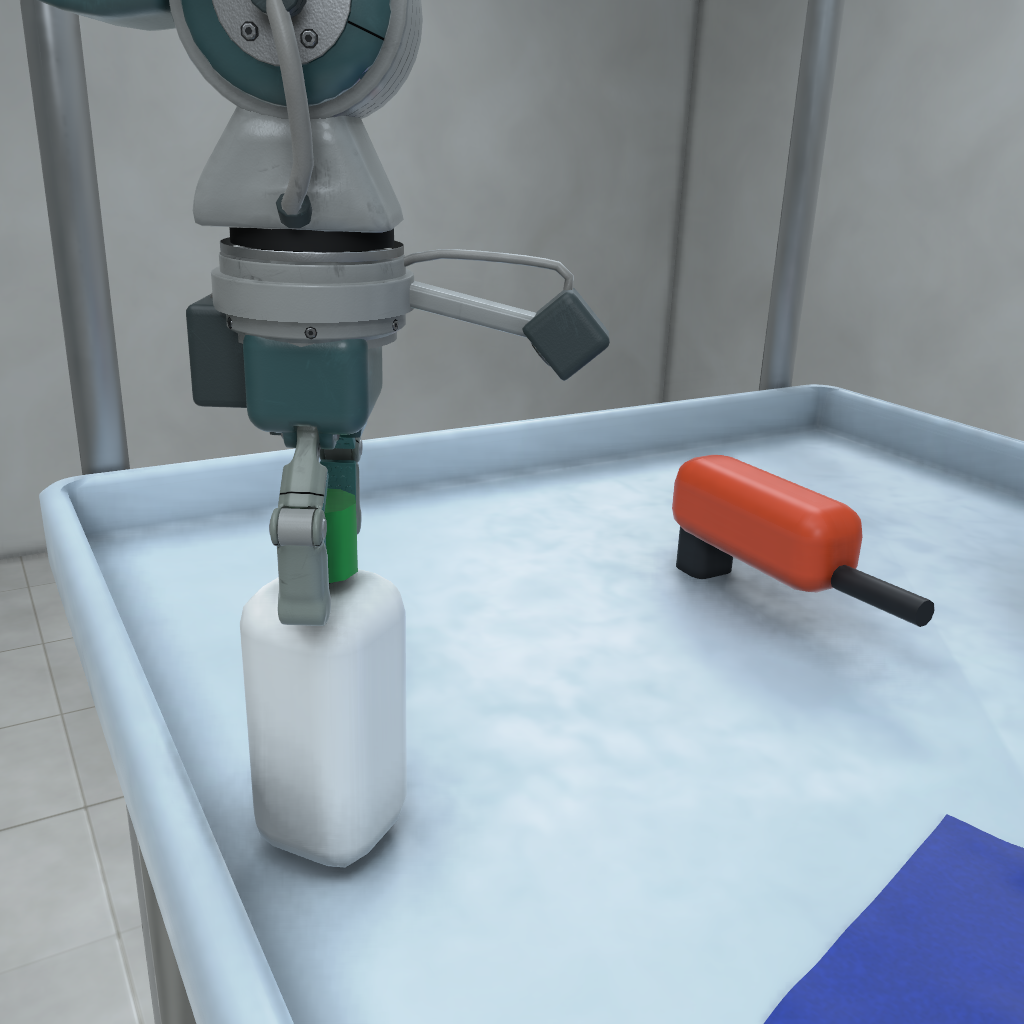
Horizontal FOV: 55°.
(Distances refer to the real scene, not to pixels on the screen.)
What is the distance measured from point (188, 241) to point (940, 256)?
5.952 feet

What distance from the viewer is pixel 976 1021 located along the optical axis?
1.110 ft

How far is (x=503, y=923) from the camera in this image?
37.5 cm

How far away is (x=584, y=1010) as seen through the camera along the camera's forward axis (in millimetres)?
339

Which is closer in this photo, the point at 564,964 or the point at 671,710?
the point at 564,964

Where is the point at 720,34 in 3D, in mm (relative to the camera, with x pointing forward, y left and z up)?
(2825, -604, 1384)

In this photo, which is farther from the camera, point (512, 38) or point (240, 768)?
point (512, 38)

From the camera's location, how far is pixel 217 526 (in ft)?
2.420

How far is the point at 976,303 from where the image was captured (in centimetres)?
225.6

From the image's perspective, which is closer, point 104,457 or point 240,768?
point 240,768

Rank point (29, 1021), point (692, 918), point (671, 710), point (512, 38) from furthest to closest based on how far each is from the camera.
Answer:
1. point (512, 38)
2. point (29, 1021)
3. point (671, 710)
4. point (692, 918)

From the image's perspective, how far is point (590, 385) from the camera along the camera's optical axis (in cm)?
314.1

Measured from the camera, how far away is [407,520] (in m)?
0.762

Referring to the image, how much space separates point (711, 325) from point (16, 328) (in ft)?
6.383

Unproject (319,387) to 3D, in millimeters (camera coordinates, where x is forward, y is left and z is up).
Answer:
(328, 65, 42)

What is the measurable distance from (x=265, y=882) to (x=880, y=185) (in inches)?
97.52

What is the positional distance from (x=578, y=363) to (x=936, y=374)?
7.526ft

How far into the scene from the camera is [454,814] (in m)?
0.434

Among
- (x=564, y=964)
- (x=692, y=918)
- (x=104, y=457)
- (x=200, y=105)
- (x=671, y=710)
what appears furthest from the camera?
(x=200, y=105)

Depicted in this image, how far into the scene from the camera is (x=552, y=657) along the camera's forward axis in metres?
0.568

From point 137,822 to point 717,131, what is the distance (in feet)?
9.478

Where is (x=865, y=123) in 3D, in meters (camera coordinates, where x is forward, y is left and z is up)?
(2.443, -0.886, 0.974)

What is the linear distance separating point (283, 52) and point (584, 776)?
333 millimetres
